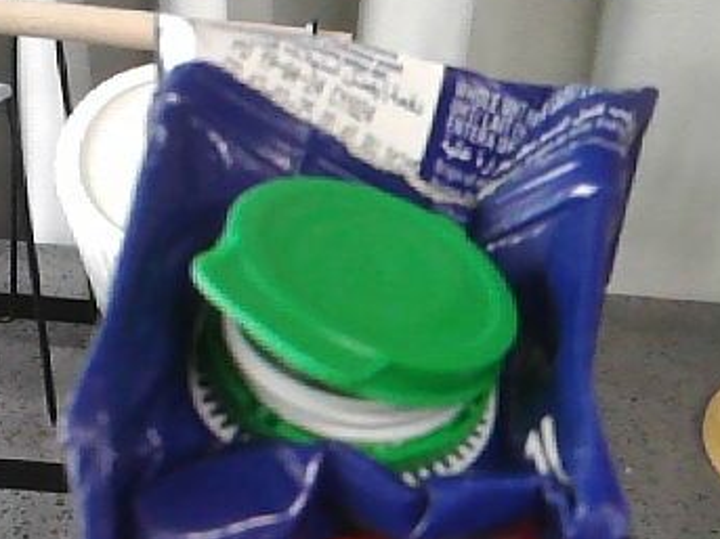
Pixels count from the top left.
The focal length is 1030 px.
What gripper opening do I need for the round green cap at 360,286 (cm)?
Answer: 2.5 centimeters.
